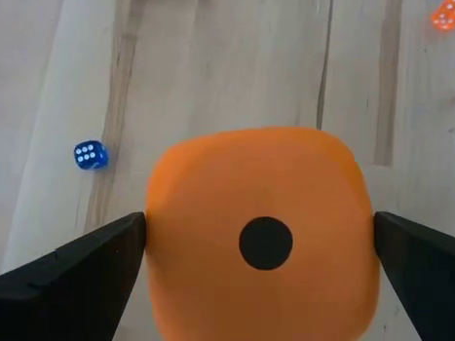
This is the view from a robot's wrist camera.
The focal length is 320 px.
Query: How far does the hand have to reach forward to get level with the orange die at pixel column 451, row 11 in inches? Tell me briefly.
Result: 4.4 inches more.
Query: Estimate the sideways and vertical offset of the orange die at pixel column 451, row 11 from the gripper's line of sight. Give it in inches. Tell me briefly.
Result: Translate 4.8 inches right and 3.2 inches up.
